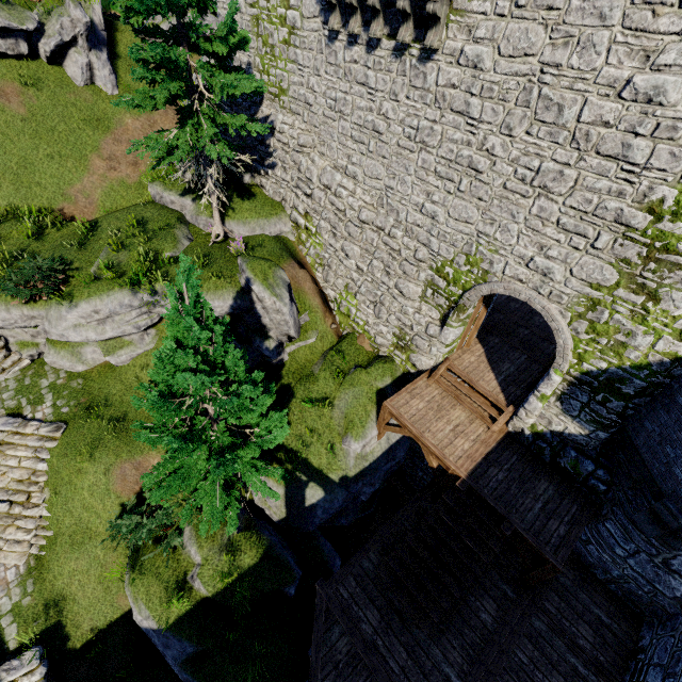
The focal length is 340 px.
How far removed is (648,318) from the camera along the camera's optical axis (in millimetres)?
7102

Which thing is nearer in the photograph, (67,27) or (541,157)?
(541,157)

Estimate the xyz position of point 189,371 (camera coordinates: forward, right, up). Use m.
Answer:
(7.00, -3.12, -0.62)

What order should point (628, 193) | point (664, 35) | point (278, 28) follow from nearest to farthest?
1. point (664, 35)
2. point (628, 193)
3. point (278, 28)

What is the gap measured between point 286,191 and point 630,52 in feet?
36.6

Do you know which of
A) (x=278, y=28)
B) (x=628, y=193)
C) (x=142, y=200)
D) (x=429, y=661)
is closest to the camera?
(x=628, y=193)

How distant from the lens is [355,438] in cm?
1194

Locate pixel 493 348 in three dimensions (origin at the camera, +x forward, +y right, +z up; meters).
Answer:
(12.72, 5.70, -0.30)

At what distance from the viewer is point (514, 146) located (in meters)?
7.68

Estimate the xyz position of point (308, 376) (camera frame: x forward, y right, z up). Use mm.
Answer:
(13234, -1261, -1385)

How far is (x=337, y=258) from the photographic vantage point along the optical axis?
1338cm

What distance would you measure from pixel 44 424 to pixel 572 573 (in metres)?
16.9

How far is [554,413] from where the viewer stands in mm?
9719

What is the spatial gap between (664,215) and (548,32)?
4073 millimetres

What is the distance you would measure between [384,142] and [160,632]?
596 inches

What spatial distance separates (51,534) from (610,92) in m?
17.6

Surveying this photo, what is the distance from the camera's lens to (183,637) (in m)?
9.01

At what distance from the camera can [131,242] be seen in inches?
518

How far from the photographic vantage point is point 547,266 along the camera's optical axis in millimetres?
8211

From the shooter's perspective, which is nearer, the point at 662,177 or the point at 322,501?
the point at 662,177

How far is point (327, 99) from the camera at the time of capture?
11.3 metres

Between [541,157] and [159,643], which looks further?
[159,643]

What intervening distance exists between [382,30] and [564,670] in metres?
16.8
